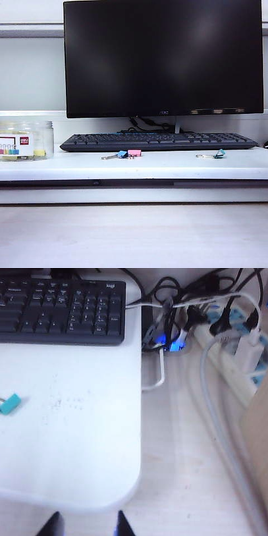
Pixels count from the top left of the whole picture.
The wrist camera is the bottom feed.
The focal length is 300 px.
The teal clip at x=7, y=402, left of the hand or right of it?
Left
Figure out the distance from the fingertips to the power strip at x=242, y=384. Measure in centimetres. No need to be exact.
Approximately 38 cm
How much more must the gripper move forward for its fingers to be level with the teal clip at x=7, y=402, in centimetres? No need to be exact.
Approximately 22 cm
